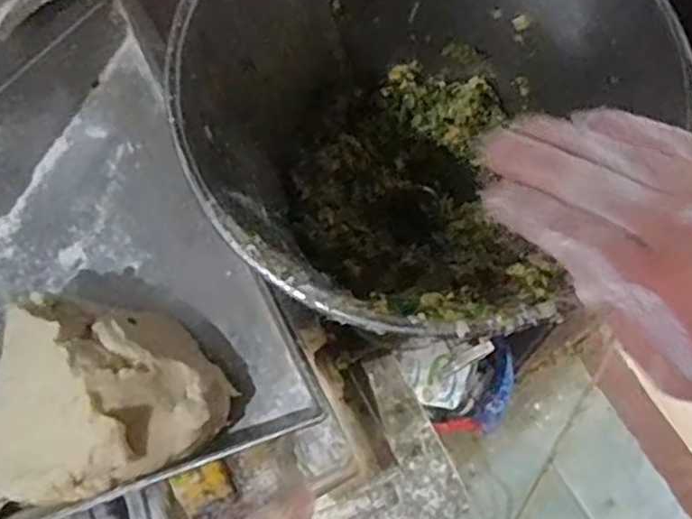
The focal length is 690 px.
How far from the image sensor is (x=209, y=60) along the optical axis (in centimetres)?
32.8

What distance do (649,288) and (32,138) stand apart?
397 millimetres

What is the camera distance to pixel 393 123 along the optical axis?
441mm

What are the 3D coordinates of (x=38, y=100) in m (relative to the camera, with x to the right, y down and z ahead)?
(-0.192, -0.101, 0.457)

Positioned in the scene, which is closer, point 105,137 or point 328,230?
point 328,230

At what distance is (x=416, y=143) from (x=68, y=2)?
385mm

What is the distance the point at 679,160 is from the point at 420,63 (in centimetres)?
21.1

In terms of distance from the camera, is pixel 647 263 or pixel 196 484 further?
pixel 196 484

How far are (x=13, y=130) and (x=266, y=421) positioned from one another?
0.249m

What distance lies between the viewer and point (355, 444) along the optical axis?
25.02 inches

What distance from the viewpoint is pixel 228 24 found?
0.334 m

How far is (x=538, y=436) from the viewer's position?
1.331 metres

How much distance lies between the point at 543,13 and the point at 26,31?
1.536 ft

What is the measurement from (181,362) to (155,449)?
0.145ft

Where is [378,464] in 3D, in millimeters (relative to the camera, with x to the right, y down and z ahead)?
(31, 181, 628)

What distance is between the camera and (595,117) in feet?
0.946

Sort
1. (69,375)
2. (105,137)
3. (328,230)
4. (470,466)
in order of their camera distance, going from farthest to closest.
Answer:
(470,466), (105,137), (328,230), (69,375)

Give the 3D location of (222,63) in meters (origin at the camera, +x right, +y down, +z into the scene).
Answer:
(-0.059, -0.095, 0.340)

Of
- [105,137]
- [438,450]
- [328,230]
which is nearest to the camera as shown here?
[328,230]

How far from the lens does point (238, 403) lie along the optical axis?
0.390 m

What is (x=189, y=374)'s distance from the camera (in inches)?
14.47

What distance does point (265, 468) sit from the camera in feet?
1.425

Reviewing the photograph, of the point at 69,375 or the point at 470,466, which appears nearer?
the point at 69,375
